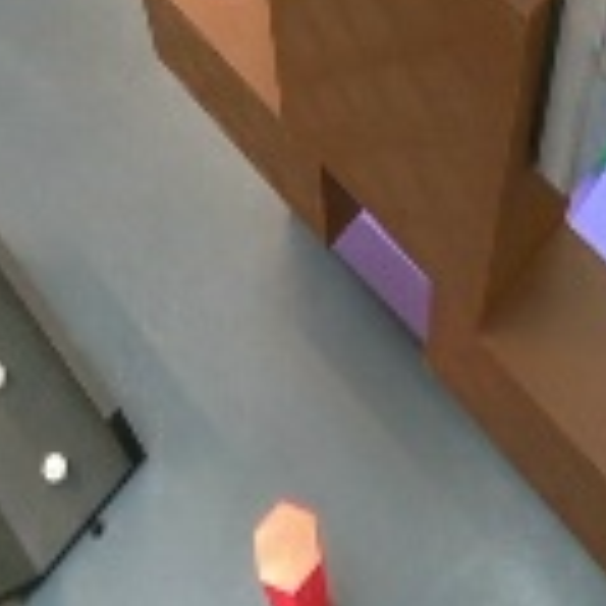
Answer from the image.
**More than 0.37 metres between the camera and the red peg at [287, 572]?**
no

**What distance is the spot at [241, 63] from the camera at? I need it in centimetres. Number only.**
19.7

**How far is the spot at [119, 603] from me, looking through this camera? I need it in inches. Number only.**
14.6

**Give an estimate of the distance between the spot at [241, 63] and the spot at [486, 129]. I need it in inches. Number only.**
3.6

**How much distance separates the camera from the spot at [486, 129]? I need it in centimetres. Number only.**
12.2

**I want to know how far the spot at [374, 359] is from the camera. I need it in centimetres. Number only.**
39.7

